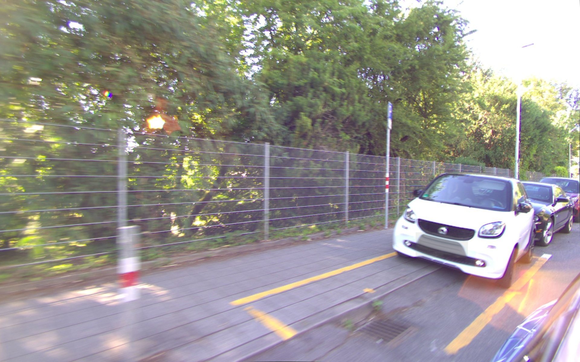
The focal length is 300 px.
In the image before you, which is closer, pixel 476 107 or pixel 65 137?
pixel 65 137

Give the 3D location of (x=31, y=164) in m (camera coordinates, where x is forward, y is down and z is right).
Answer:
(3.68, -0.15, -3.13)

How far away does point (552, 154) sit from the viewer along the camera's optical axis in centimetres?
2650

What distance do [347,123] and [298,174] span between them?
2.13 meters

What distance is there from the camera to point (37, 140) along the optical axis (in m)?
3.85

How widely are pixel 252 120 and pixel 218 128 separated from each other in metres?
0.98

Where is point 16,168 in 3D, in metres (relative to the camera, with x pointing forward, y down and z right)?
(3.63, -0.11, -3.27)

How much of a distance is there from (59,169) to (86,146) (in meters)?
0.46

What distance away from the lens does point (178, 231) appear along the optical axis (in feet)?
32.0

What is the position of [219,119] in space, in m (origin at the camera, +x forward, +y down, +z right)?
(5.44, -1.01, -1.21)

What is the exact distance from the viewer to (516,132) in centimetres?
1738

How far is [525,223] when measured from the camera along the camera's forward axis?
4524 millimetres

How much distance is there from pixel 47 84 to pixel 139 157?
1.49m

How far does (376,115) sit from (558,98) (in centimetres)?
5329

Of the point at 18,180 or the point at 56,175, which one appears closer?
the point at 18,180

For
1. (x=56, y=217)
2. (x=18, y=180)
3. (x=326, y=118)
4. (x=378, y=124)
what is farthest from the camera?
(x=378, y=124)

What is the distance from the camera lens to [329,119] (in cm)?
811

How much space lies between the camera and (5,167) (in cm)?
369

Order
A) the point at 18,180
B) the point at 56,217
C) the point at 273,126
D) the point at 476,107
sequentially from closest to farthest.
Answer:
the point at 18,180, the point at 56,217, the point at 273,126, the point at 476,107

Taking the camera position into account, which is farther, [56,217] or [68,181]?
[56,217]

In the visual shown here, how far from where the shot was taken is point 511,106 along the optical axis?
56.6ft

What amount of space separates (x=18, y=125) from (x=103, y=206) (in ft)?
4.72

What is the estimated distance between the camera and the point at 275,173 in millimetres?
7124
